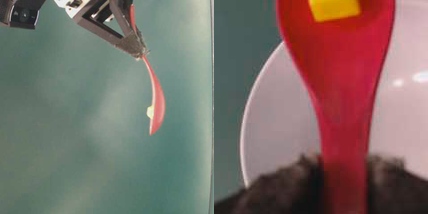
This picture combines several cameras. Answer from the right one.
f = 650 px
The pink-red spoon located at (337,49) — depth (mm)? 177mm
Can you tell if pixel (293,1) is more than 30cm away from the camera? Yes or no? no
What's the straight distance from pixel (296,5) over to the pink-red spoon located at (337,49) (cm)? 1.8cm
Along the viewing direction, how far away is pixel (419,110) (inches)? 14.3in
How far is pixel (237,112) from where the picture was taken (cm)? 41.4cm
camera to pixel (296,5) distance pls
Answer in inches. 7.2in
